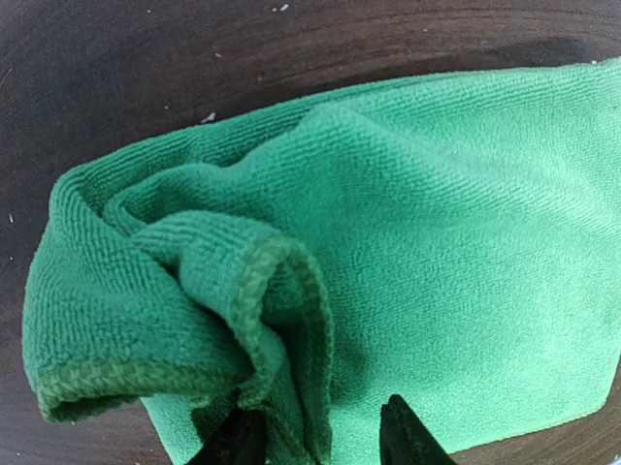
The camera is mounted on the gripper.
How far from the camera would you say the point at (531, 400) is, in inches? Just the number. 4.3
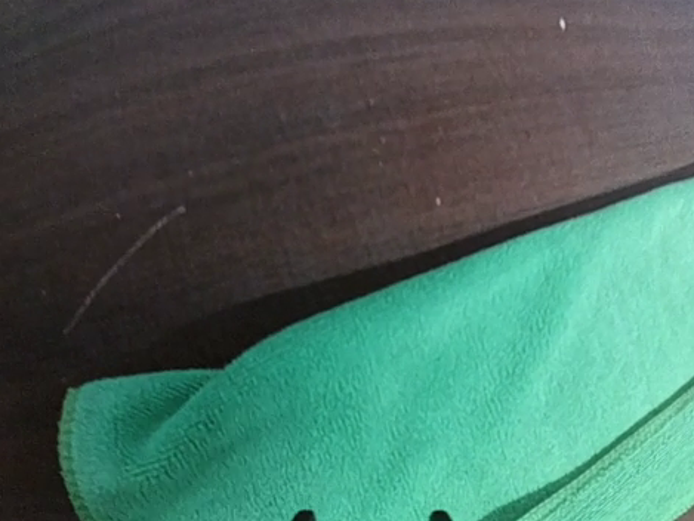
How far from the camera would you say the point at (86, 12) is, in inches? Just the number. 6.1
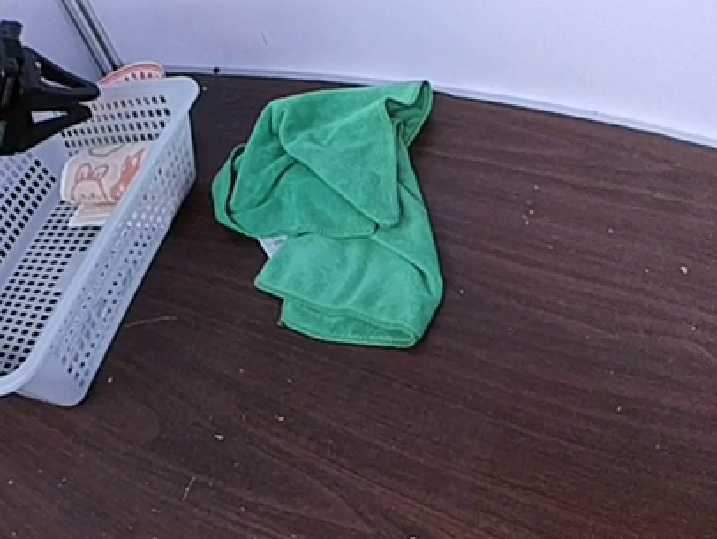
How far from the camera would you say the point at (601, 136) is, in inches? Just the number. 21.1
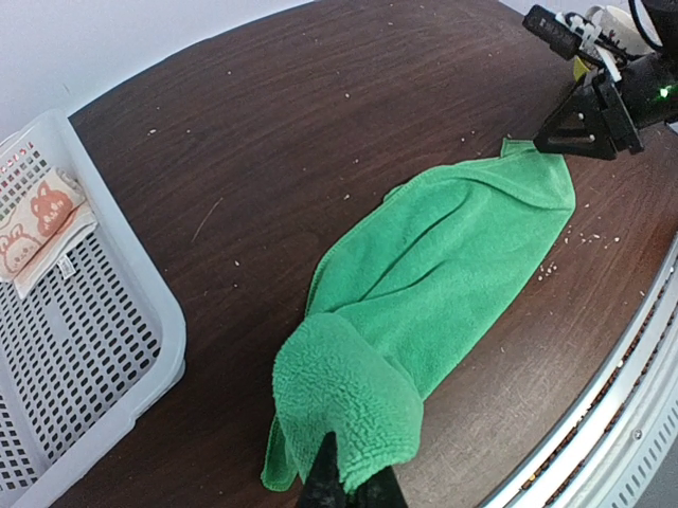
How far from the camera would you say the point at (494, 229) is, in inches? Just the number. 12.4
